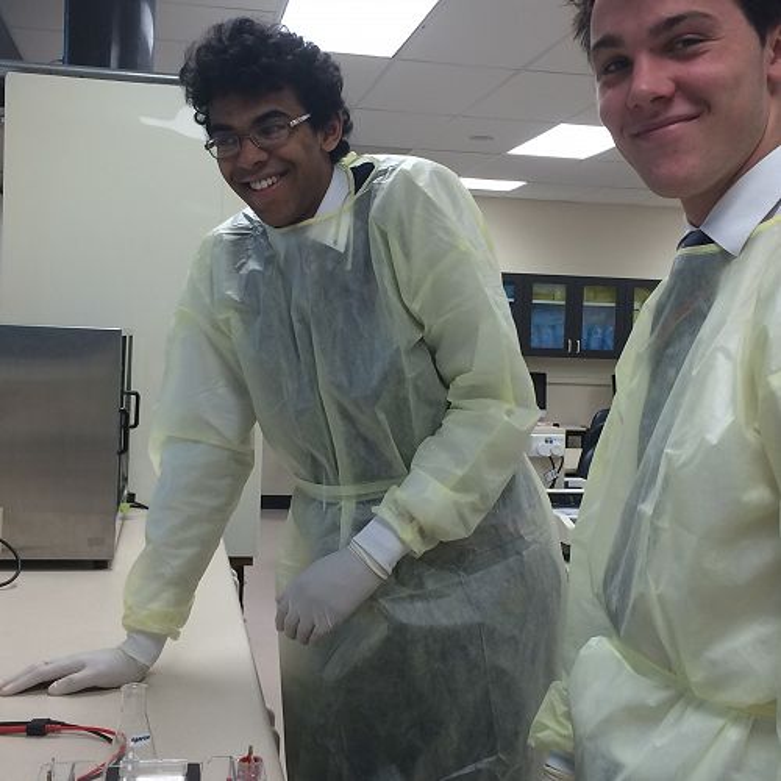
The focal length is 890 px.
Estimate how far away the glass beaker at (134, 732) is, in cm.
102.8
